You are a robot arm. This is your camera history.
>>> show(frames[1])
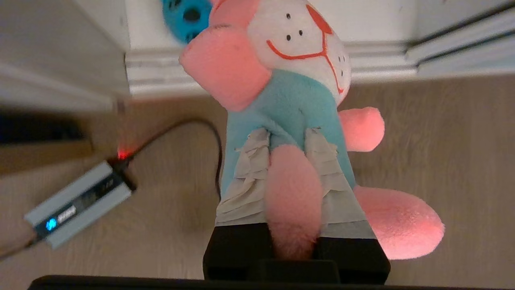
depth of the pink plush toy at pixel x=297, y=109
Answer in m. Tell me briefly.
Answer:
Depth: 0.121 m.
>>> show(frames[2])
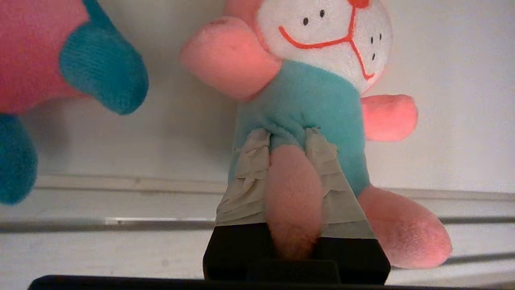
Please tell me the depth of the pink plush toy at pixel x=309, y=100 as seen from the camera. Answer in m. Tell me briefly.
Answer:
It's 0.128 m away.
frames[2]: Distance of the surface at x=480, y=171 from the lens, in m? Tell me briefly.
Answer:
It's about 0.298 m away.
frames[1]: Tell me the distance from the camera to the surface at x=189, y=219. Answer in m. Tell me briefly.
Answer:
Maybe 0.727 m.
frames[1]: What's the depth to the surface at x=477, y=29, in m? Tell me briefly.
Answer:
Looks like 0.549 m.
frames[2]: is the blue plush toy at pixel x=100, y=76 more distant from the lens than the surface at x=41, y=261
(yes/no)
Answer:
No.
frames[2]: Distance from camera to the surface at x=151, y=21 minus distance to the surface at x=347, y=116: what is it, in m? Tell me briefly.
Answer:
0.051 m behind.
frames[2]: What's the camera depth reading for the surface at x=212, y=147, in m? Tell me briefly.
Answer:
Its depth is about 0.201 m.
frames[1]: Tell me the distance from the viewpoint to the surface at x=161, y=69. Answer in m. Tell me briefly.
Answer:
About 0.622 m.
